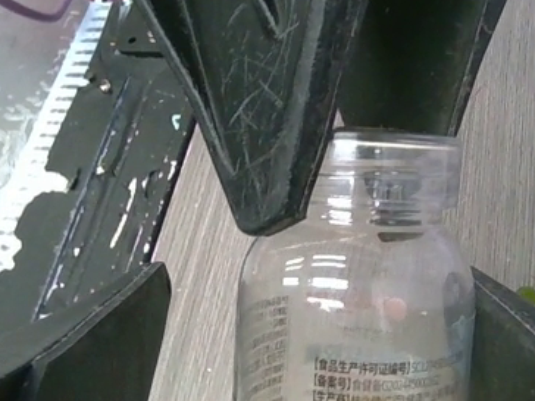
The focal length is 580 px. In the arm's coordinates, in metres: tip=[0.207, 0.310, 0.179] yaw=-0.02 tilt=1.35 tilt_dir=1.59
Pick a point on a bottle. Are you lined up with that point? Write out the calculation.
Bottle: pixel (353, 348)
Going straight down, the gripper lands at: (305, 276)
Error right in the picture: about 0.016 m
Error up in the picture: about -0.028 m
Picture right, in the arm's axes = (cos(yaw), sin(yaw)) = (cos(-0.02), sin(-0.02)) = (1.000, -0.020)
Picture up, in the arm's axes = (-sin(yaw), cos(yaw)) = (0.020, 1.000)
Move = error right * picture right + error up * picture up = 0.016 * (1.000, -0.020) + (-0.028) * (0.020, 1.000) = (0.015, -0.028) m
New position = tip + move = (0.207, 0.310) + (0.015, -0.028) = (0.222, 0.282) m
Length of the move = sqrt(0.015^2 + (-0.028)^2) = 0.032 m
Lined up (within 0.02 m)? 0.032 >= 0.02, so no
